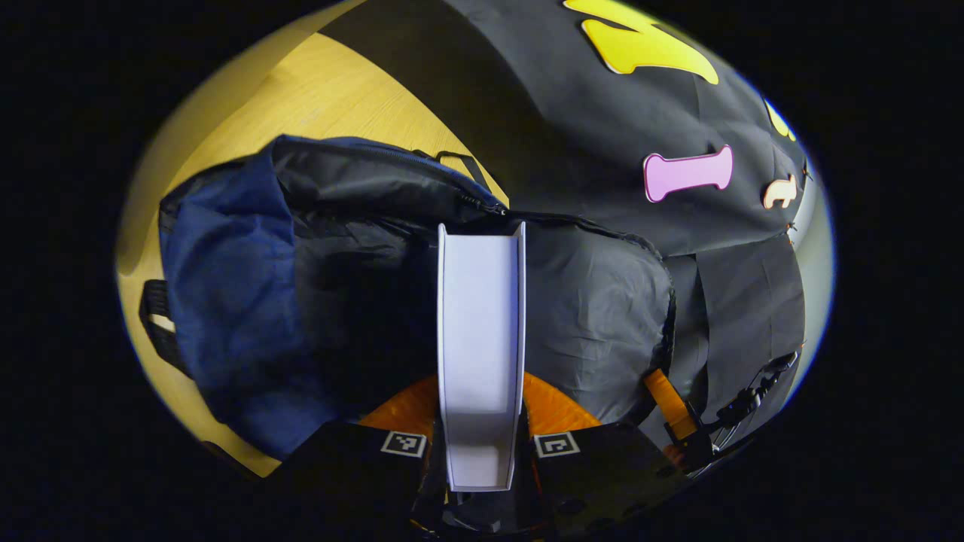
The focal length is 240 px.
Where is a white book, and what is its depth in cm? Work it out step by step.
Location: (480, 331)
Edges: (437, 356), (525, 356)
Size in the image = 525 - 437 = 88 px
Actual size ≈ 3.9 cm
Depth = focal length × actual size / size in the image = 240 × 3.9 / 88 = 10.6 cm
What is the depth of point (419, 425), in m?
0.078
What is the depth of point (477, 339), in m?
0.102
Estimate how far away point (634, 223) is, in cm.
56.3
